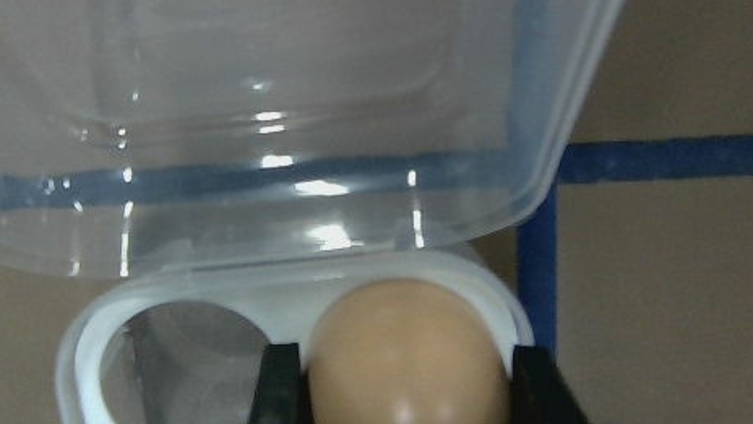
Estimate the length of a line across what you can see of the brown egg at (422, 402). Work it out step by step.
Actual span ~ 3.7 cm
Endpoints: (310, 402), (508, 402)
Apparent span = 508 - 310 = 198 px
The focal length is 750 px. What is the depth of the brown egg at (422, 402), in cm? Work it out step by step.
Distance from the camera = focal length * actual span / apparent span = 750 * 3.7 / 198 = 14.0 cm
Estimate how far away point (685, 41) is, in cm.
17.6
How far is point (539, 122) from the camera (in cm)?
18.1
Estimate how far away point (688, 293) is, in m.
0.189
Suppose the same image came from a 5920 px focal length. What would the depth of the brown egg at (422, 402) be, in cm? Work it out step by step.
Distance from the camera = focal length * actual span / apparent span = 5920 * 3.7 / 198 = 110.6 cm
